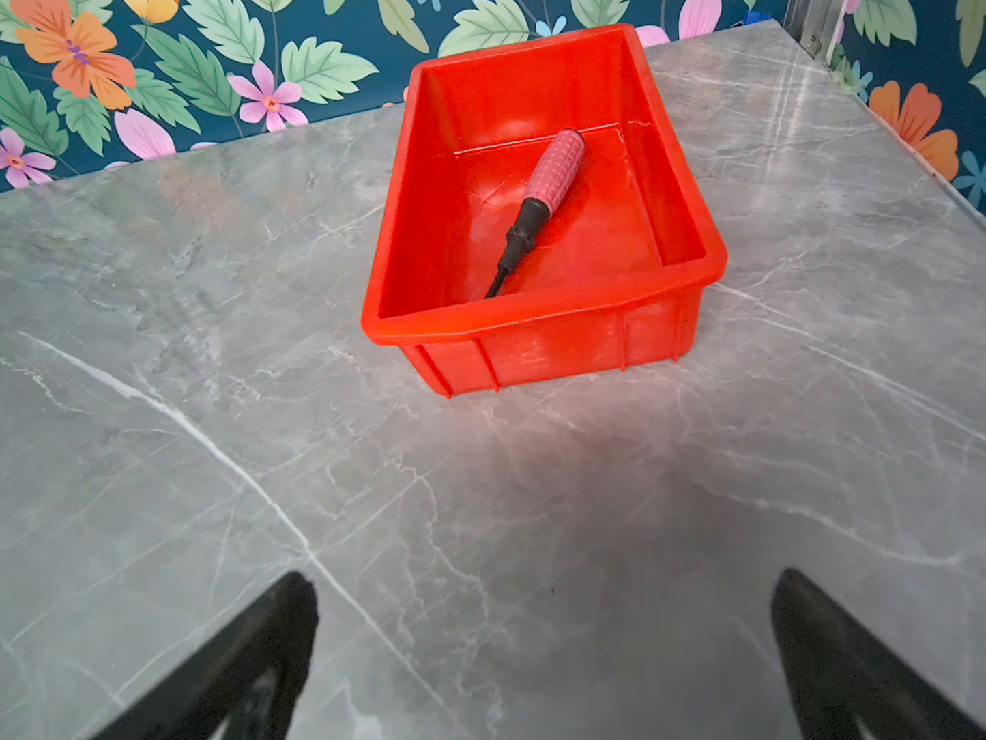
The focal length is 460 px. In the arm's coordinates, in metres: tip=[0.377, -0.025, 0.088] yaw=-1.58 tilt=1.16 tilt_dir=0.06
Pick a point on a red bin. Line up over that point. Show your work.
Red bin: at (547, 347)
Spot straight below the gripper: (566, 646)
Offset right in the picture ≈ 0.001 m
Offset up in the picture ≈ 0.094 m
Picture right, in the arm's axes = (cos(yaw), sin(yaw)) = (cos(-1.58), sin(-1.58)) = (-0.009, -1.000)
Picture up, in the arm's axes = (-sin(yaw), cos(yaw)) = (1.000, -0.009)
Move = offset right × picture right + offset up × picture up = 0.001 × (-0.009, -1.000) + 0.094 × (1.000, -0.009) = (0.094, -0.002) m
Target = tip + move = (0.377, -0.025) + (0.094, -0.002) = (0.471, -0.027) m
Distance to move = √(0.094² + (-0.002)²) = 0.094 m
Lined up before the move (within 0.02 m)? 0.094 ≥ 0.02, so no
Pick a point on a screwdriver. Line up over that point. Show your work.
Screwdriver: at (544, 190)
Spot straight below the gripper: (566, 646)
Offset right in the picture ≈ 0.002 m
Offset up in the picture ≈ 0.195 m
Picture right, in the arm's axes = (cos(yaw), sin(yaw)) = (cos(-1.58), sin(-1.58)) = (-0.009, -1.000)
Picture up, in the arm's axes = (-sin(yaw), cos(yaw)) = (1.000, -0.009)
Move = offset right × picture right + offset up × picture up = 0.002 × (-0.009, -1.000) + 0.195 × (1.000, -0.009) = (0.195, -0.004) m
Target = tip + move = (0.377, -0.025) + (0.195, -0.004) = (0.572, -0.029) m
Distance to move = √(0.195² + (-0.004)²) = 0.195 m
Lined up before the move (within 0.02 m)? 0.195 ≥ 0.02, so no
